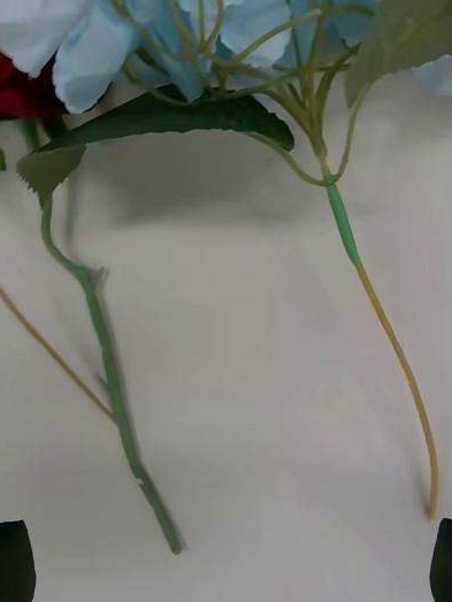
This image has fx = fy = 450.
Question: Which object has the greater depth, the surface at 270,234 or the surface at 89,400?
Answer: the surface at 89,400

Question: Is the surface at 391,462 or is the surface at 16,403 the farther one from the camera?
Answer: the surface at 16,403

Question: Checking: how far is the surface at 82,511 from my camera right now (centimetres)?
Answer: 27.3 cm

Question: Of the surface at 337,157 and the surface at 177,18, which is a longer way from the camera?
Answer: the surface at 337,157

